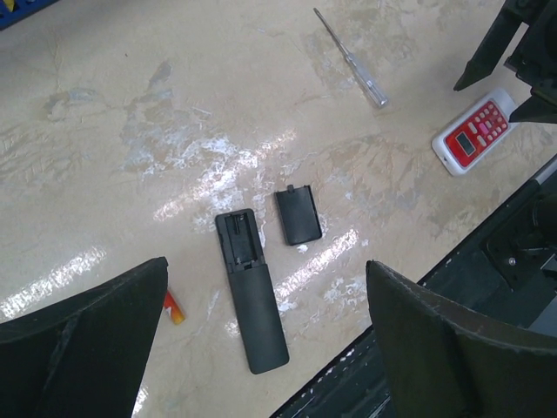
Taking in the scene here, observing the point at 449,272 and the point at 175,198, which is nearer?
the point at 175,198

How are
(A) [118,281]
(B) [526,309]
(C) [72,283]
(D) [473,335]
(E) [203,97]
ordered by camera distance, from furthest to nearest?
1. (B) [526,309]
2. (E) [203,97]
3. (C) [72,283]
4. (A) [118,281]
5. (D) [473,335]

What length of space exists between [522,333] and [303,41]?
1.219 feet

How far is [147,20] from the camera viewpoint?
0.333 meters

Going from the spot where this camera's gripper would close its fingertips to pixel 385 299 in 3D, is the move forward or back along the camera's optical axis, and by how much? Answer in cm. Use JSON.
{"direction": "back", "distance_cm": 2.8}

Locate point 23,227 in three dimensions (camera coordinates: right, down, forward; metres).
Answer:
(-0.220, 0.013, 0.282)

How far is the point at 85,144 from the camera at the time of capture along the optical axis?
30.3 centimetres

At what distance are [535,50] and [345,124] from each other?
17.9cm

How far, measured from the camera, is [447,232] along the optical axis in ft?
1.286

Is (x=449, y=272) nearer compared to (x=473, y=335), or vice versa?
(x=473, y=335)

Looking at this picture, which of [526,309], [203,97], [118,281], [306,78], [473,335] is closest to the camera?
[473,335]

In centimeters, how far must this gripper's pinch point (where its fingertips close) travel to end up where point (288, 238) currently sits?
18.7

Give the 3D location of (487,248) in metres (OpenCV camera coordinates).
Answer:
(0.236, 0.043, 0.389)

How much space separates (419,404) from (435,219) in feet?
1.086

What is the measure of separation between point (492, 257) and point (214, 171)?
327 millimetres

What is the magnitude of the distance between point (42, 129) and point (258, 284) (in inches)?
9.29

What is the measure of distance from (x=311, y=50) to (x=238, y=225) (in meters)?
0.214

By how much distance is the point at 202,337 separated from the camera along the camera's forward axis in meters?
0.307

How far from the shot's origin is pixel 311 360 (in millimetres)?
331

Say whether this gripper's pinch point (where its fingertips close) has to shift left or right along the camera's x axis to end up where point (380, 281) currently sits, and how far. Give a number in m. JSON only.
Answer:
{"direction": "right", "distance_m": 0.044}

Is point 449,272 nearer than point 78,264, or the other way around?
point 78,264

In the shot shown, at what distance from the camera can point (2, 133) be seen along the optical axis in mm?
288

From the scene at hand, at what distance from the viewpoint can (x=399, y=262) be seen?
1.215ft

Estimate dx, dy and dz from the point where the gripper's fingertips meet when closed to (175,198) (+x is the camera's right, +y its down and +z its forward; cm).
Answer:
(-9.4, -3.6, 16.9)

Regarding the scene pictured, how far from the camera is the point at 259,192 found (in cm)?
33.9

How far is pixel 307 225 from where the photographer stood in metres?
0.342

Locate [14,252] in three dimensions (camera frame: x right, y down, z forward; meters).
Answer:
(-0.224, 0.034, 0.278)
